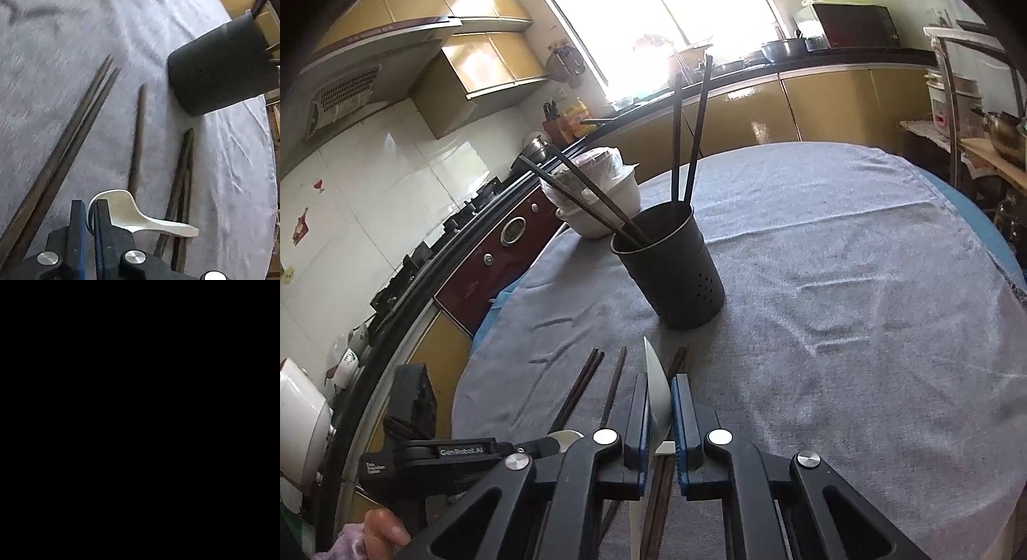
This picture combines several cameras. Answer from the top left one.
(1) Give me the range from the camera to the white ceramic spoon @ <153, 223>. [centimetres] A rough figure will do.
Solution: 16 cm
(2) Give me the direct distance from the point at <142, 90> to the white ceramic spoon @ <153, 223>. [centimetres] A rough figure will do.
Solution: 11 cm
(3) Estimate how far from the lens the point at <179, 113> is. [centimetres] A rough figure will do.
Solution: 25 cm
(4) Where along the depth axis is the point at <279, 64>, counting from the camera (centimetres)? A rough figure will do.
Solution: 24 cm
